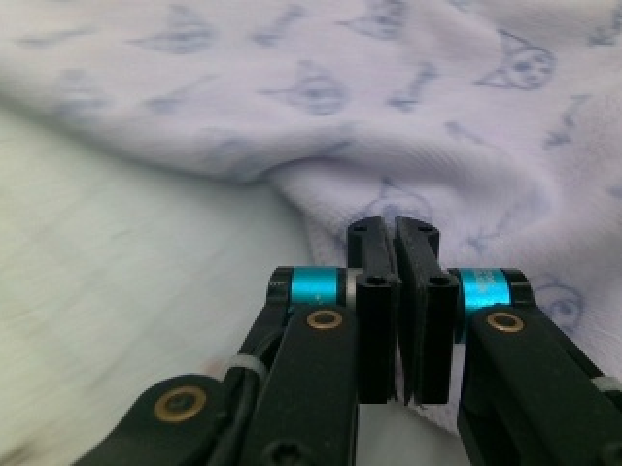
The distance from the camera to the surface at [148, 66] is 164 millimetres.
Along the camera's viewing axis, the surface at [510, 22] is 163 millimetres out.
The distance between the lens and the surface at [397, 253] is 96 millimetres.
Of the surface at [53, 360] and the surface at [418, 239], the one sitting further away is the surface at [53, 360].
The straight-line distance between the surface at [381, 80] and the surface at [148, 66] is 88 millimetres.
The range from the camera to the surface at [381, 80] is 153 millimetres.
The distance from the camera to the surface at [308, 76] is 154 millimetres.
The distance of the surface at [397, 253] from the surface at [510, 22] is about 128 millimetres.
